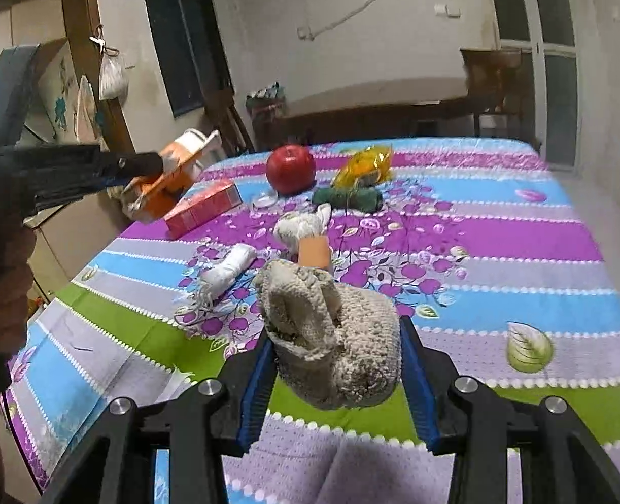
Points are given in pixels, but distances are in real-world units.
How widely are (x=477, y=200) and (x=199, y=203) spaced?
1.330 feet

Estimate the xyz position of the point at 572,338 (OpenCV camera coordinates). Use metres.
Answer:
(0.191, 0.065, 0.161)

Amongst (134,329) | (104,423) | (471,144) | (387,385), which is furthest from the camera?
(471,144)

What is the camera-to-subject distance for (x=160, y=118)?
1503mm

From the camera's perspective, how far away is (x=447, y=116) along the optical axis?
958mm

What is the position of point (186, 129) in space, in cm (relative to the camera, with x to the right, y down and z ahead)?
(-77.4, -74.8, 170.6)

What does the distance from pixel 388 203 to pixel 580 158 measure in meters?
2.378

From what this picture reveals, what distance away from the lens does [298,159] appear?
0.463 m

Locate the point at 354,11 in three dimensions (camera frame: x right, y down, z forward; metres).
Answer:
(0.267, -1.693, 1.689)

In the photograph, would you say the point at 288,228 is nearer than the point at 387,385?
No

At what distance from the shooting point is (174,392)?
220 mm

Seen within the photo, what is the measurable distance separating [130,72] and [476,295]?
5.892ft

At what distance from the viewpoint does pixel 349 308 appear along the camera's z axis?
0.106m

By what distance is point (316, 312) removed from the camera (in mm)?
98

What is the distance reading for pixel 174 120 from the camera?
160.4 cm

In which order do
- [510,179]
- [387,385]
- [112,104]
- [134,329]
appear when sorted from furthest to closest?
[112,104] → [510,179] → [134,329] → [387,385]

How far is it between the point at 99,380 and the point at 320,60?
7.754ft

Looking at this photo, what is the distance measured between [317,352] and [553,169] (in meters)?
2.601

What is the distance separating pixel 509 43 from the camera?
1434mm

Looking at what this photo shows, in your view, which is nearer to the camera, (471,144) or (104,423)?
(104,423)

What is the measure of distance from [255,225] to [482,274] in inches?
11.69

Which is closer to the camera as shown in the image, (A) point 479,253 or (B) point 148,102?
(A) point 479,253

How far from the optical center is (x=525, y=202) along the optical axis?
0.319 metres
